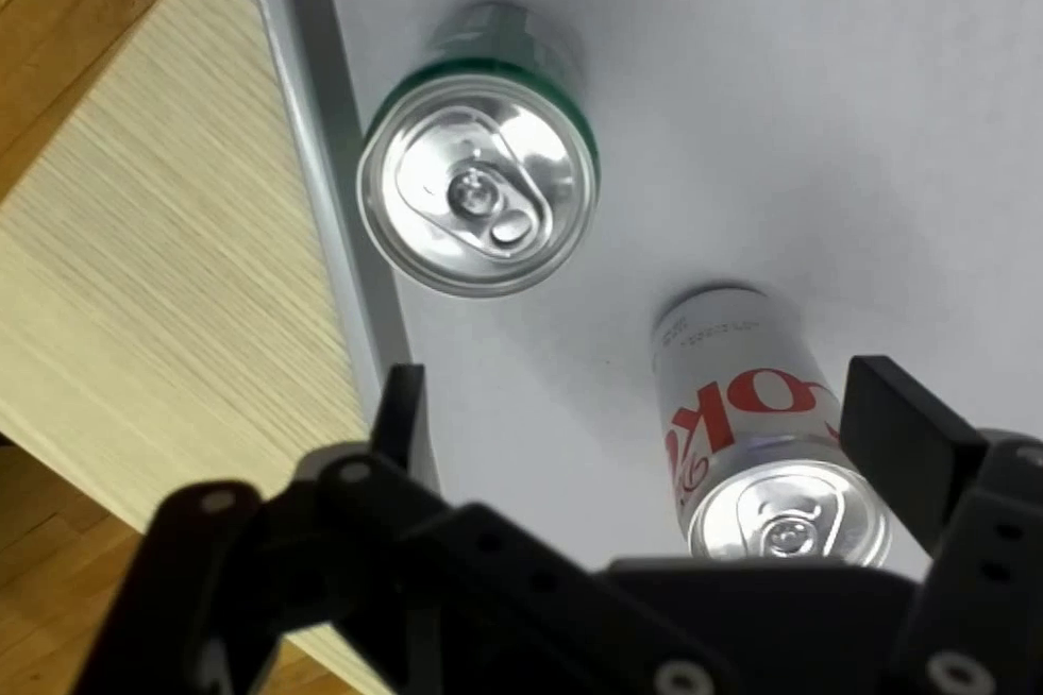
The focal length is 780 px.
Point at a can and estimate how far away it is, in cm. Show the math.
Position in the image: (480, 175)
Edge pixels: (392, 91), (587, 225)
Apparent size = √((587 − 392)² + (225 − 91)²) = 237 px
Physical size ≈ 5.2 cm
Distance = focal length × physical size / apparent size = 780 × 5.2 / 237 = 17.1 cm
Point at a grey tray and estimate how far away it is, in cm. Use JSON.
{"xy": [872, 101], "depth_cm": 25.7}
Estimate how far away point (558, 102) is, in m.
0.16
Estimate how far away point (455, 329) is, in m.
0.31
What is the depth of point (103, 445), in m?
0.36
